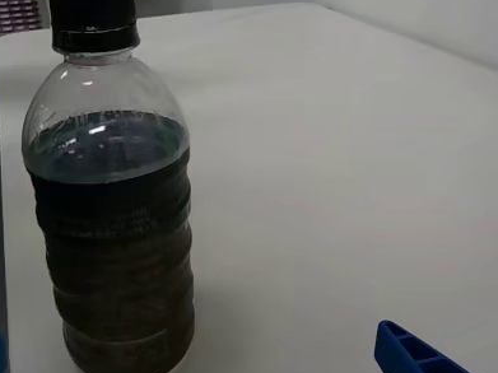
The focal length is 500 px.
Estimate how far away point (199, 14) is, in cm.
93.0
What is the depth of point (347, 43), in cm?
74.7
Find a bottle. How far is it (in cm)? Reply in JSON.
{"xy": [106, 158], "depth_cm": 18.1}
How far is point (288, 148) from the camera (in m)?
0.464
